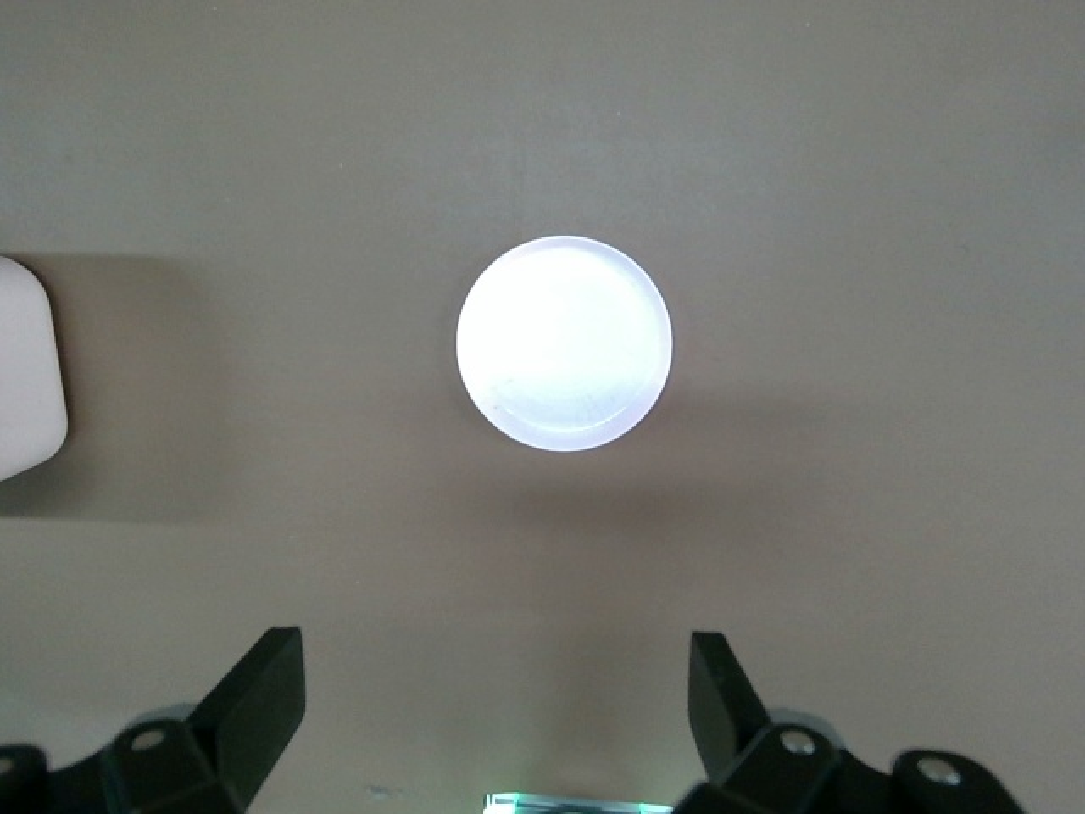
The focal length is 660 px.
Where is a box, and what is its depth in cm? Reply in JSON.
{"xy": [26, 382], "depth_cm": 57.4}
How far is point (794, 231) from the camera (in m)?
0.552
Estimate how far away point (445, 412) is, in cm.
60.7
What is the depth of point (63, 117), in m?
0.579
